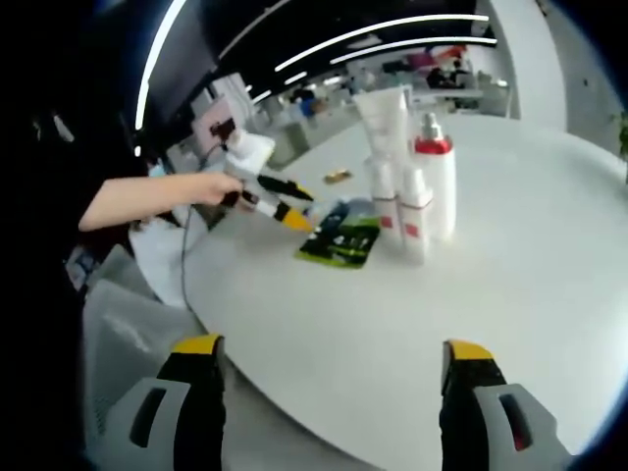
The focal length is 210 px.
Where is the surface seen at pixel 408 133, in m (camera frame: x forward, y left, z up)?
(0.181, -0.084, 0.116)

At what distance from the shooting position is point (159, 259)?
52.2 centimetres

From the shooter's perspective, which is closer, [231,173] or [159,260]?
[231,173]

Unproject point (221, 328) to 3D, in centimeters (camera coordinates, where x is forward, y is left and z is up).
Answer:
(26.0, 15.5, -12.1)

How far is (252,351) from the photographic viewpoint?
8.48 inches

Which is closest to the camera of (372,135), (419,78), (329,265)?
(372,135)

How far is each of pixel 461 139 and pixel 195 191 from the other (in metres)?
0.670

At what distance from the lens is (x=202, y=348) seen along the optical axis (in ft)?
0.267

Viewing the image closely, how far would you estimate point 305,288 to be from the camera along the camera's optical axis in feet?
0.864

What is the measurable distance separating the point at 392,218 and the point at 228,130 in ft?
2.312

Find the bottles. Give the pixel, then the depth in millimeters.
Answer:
(417,186), 168 millimeters

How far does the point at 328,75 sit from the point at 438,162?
511.5cm

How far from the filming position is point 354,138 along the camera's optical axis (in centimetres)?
74.4

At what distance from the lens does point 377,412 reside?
0.423ft

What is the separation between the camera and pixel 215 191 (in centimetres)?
31.1

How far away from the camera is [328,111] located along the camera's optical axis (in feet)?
7.772

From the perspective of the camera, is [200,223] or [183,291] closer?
[183,291]

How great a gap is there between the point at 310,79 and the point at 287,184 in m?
4.993
